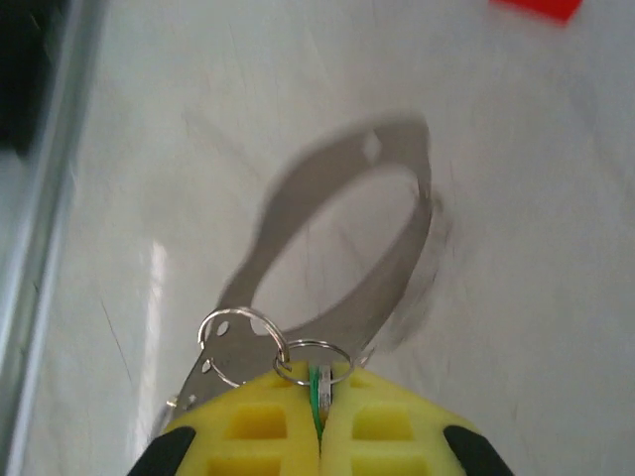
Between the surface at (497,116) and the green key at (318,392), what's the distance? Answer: Approximately 261 mm.
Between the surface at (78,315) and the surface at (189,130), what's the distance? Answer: Approximately 136 mm.
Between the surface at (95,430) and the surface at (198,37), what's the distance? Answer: Approximately 272 mm.
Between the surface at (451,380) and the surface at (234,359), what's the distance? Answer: Approximately 119 mm.
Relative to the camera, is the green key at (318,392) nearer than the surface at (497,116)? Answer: Yes.
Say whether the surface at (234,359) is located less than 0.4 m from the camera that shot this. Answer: Yes.
